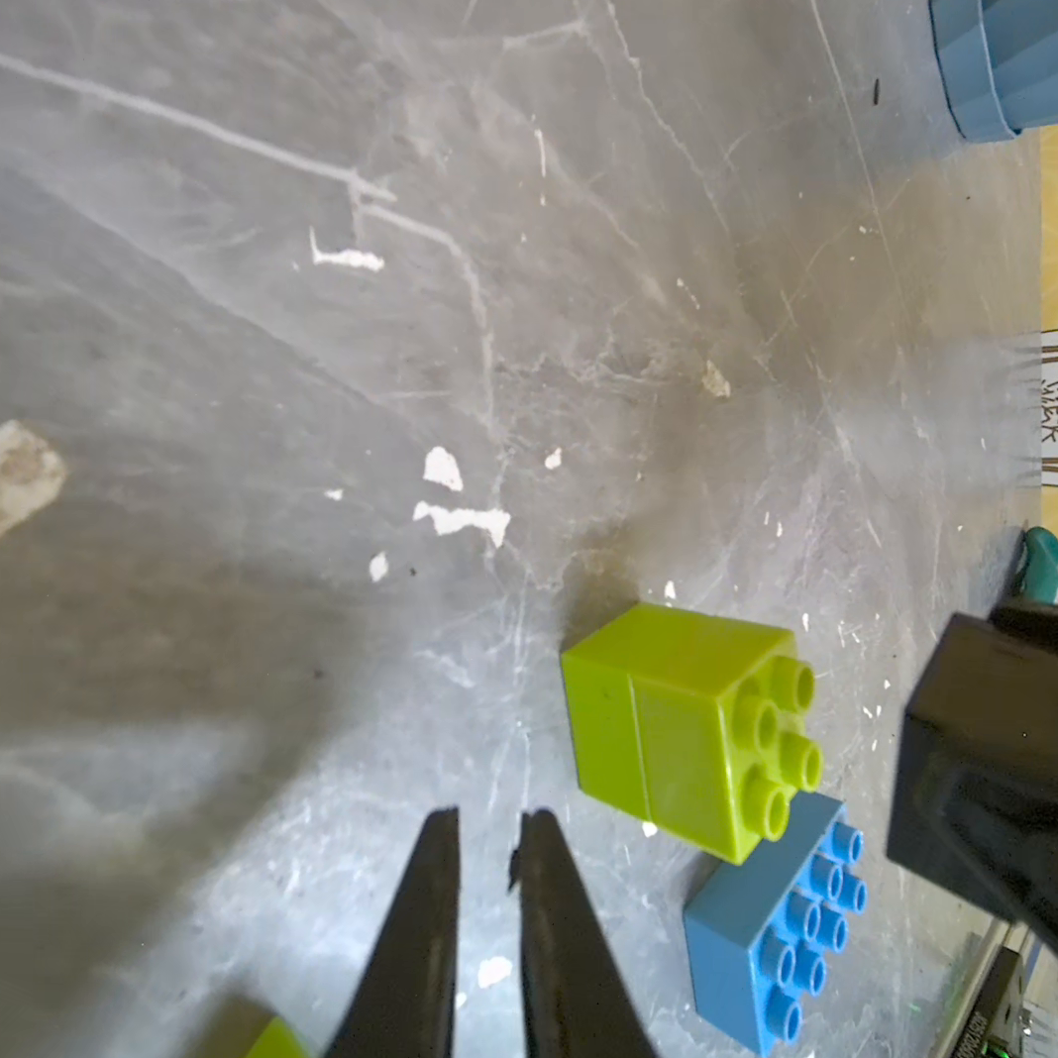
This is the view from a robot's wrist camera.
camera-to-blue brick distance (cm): 17
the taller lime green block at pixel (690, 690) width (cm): 5
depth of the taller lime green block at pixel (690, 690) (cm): 12
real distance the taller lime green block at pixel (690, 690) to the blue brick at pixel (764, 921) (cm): 10
